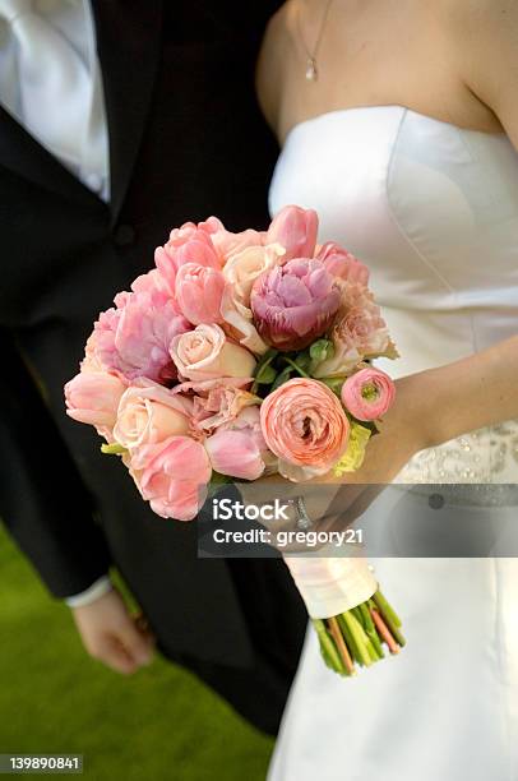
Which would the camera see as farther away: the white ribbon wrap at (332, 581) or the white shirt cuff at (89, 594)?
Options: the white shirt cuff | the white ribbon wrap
the white shirt cuff

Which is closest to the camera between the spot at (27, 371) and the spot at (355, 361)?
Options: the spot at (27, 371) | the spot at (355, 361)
the spot at (355, 361)

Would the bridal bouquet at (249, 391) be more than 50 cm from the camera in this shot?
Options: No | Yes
Yes

